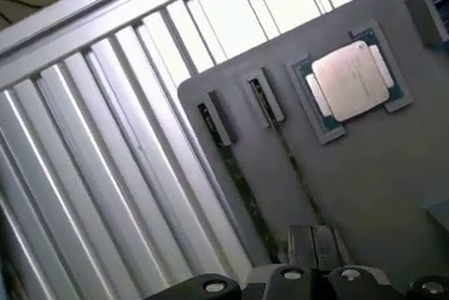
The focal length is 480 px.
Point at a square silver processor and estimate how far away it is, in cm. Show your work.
Position in the image: (348, 81)
Endpoints: (314, 98), (386, 64)
Apparent size = √((386 − 314)² + (98 − 64)²) = 80 px
Physical size ≈ 5.0 cm
Depth = focal length × physical size ÷ apparent size = 480 × 5.0 ÷ 80 = 30.0 cm
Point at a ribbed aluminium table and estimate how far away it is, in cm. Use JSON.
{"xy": [108, 160], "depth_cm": 32.9}
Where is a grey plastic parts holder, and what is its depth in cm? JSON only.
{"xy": [396, 173], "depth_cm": 31.2}
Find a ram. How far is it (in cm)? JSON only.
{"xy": [290, 173], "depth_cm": 31.5}
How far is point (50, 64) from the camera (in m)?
0.328
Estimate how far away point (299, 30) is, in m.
0.312
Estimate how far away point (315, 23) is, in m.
0.312
